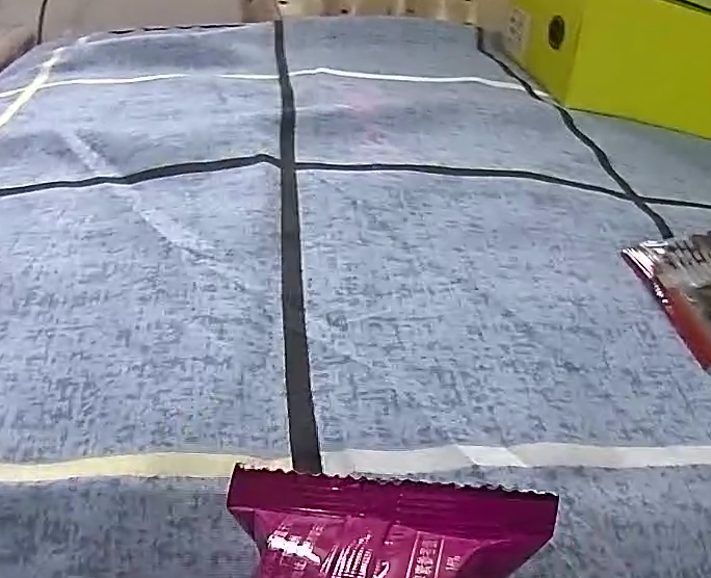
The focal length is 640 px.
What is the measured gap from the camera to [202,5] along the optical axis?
2.224ft

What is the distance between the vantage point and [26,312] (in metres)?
0.184

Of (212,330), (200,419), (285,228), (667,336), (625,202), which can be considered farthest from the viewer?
(625,202)

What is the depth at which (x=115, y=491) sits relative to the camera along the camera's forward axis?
13.3cm

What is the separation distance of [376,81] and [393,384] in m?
0.262

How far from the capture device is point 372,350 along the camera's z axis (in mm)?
180

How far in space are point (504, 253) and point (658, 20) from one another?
25.5cm

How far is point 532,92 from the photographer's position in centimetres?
41.4

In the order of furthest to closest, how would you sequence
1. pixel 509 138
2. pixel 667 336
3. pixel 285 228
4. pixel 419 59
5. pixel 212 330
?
pixel 419 59
pixel 509 138
pixel 285 228
pixel 667 336
pixel 212 330

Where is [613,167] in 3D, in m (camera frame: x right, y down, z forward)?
(0.134, -0.070, 0.315)

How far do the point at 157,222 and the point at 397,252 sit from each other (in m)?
0.087

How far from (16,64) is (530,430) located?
45.7 centimetres

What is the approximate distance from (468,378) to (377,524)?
8.2 cm

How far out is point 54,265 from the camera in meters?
0.205

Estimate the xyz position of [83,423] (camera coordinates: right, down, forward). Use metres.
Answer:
(-0.069, 0.032, 0.149)

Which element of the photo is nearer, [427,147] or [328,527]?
[328,527]

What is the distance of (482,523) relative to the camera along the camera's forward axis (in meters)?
0.098

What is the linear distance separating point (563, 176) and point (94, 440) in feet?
0.788

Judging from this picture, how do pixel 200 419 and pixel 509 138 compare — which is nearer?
pixel 200 419

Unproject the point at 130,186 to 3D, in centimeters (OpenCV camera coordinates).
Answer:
(-9.1, -4.6, 25.2)

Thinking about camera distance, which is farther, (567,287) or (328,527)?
(567,287)

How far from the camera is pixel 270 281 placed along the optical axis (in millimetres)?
202

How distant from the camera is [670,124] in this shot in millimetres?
402
